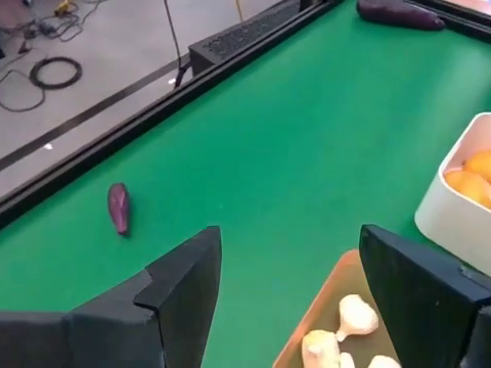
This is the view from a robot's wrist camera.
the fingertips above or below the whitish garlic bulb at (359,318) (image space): above
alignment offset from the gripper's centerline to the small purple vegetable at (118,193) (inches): left: 6.3, down: 2.8
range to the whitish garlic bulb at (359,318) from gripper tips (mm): 197
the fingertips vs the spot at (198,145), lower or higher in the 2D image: lower
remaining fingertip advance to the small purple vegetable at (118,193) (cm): 22.8
